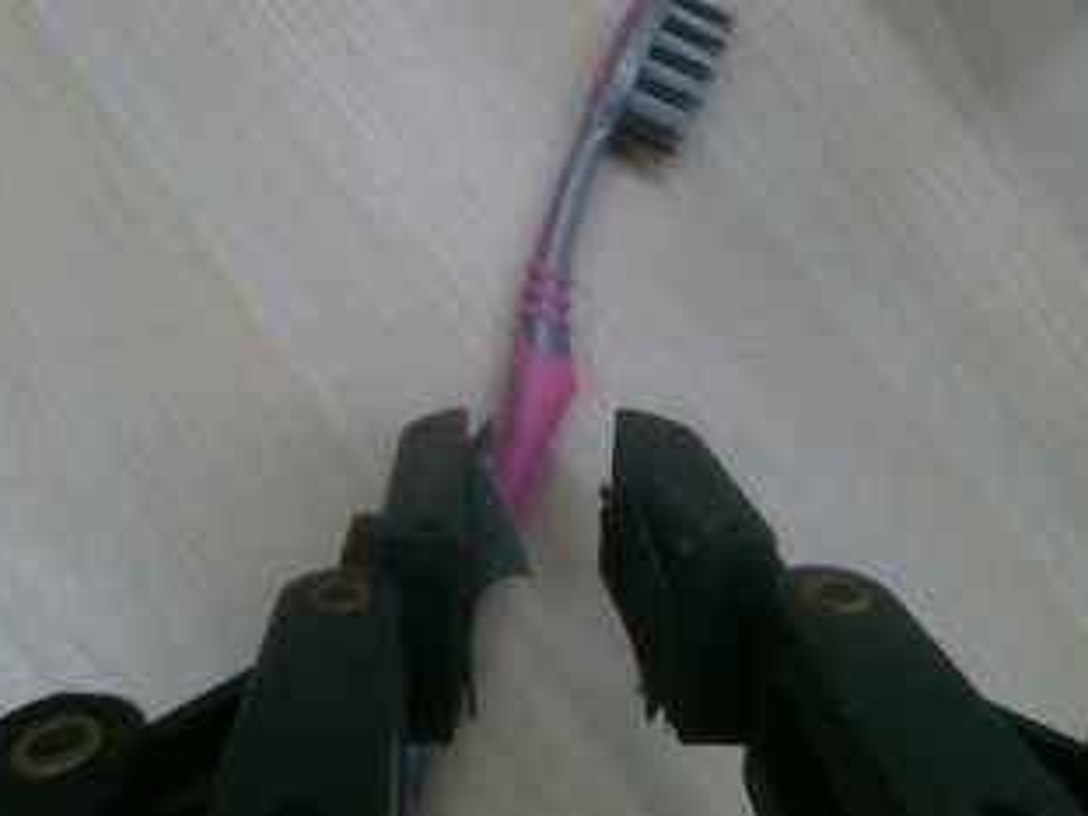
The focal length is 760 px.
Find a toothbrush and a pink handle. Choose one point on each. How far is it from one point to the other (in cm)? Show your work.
Toothbrush: pixel (669, 40), depth ≈ 12.9 cm
Pink handle: pixel (540, 393), depth ≈ 12.4 cm
Offset across the image ≈ 6.4 cm
Depth offset = 12.9 - 12.4 = 0.5 cm
Straight-line distance = √(offset across the image² + depth offset²) = √(6.4² + 0.5²) = 6.4 cm
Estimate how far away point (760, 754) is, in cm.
7.1
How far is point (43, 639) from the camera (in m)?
0.124
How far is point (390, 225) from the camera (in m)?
0.131
